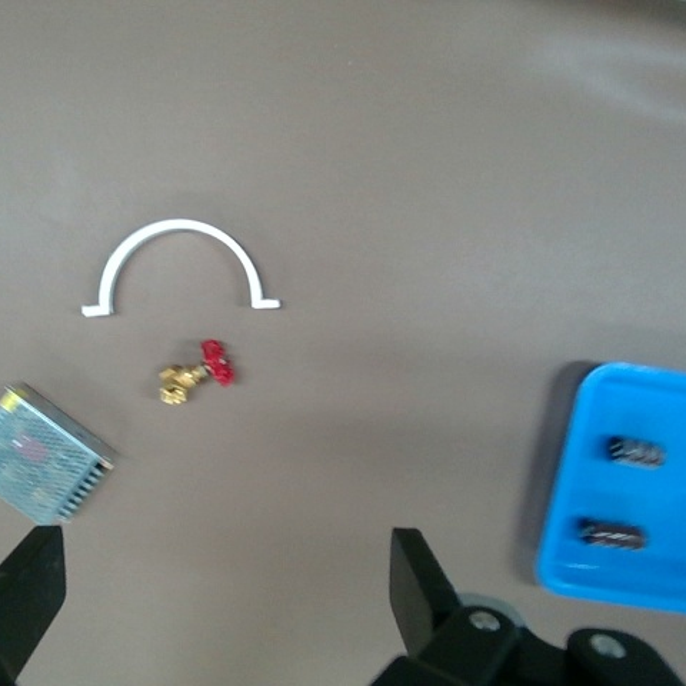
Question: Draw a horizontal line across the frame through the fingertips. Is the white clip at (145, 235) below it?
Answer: no

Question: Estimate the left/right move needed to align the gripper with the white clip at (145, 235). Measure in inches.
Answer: left by 4.3 in

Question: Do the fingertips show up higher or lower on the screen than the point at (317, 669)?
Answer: higher

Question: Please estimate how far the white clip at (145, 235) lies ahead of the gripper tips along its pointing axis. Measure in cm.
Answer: about 40.9 cm

